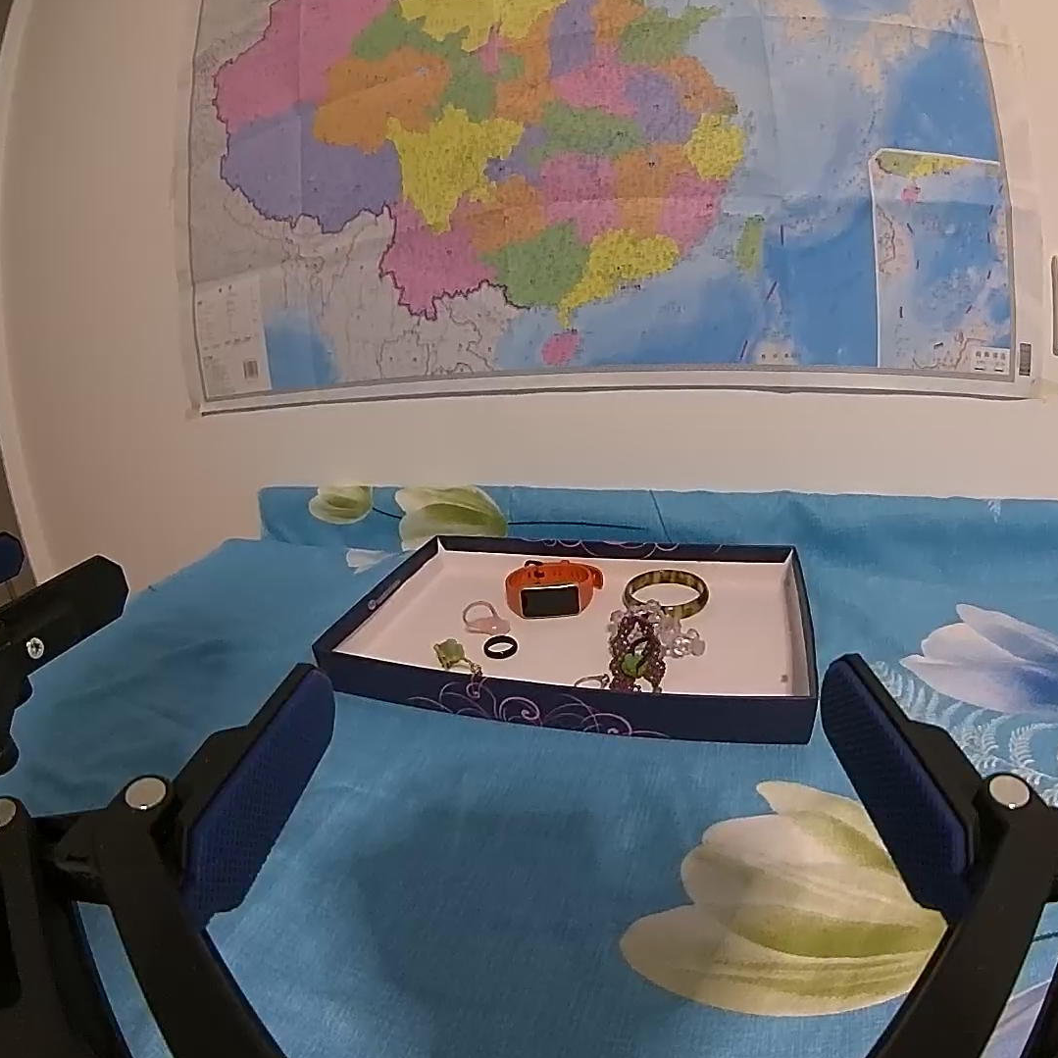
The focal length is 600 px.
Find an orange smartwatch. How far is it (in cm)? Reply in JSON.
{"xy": [546, 589], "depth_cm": 41.9}
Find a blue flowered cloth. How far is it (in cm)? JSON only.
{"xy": [470, 908], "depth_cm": 20.2}
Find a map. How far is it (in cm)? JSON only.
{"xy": [632, 102], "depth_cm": 43.4}
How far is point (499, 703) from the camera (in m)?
0.316
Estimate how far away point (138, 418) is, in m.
0.731
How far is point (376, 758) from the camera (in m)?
0.293
